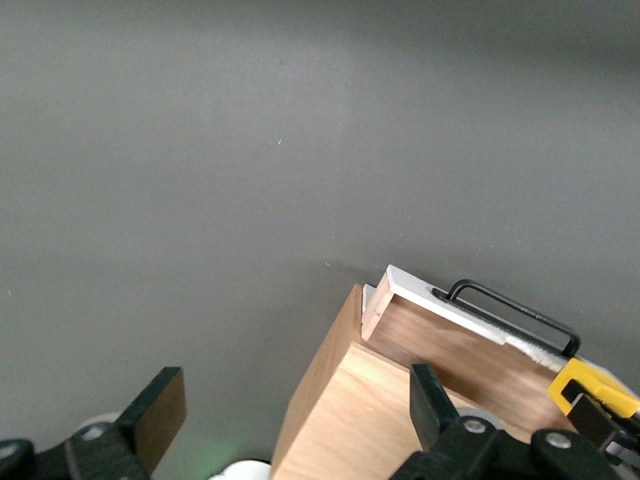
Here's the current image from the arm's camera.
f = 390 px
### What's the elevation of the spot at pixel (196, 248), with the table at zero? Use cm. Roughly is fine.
0 cm

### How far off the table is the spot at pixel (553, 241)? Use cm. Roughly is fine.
0 cm

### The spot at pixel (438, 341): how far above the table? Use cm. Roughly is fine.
13 cm

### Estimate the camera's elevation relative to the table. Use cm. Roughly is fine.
60 cm

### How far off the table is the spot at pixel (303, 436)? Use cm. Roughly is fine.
21 cm

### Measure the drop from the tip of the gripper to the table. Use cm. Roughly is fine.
46 cm

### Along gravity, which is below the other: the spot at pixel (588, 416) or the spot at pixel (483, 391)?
the spot at pixel (483, 391)

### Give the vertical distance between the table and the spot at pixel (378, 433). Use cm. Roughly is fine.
21 cm

